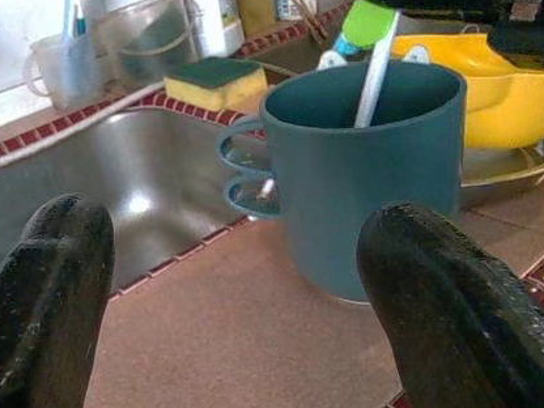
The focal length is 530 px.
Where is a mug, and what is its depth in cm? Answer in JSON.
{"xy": [322, 175], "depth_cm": 21.6}
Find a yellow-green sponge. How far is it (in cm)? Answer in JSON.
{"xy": [212, 84], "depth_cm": 52.6}
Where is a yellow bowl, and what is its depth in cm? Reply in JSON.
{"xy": [517, 105], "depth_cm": 26.9}
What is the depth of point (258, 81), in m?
0.55
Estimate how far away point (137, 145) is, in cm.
63.1
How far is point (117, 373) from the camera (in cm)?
24.6
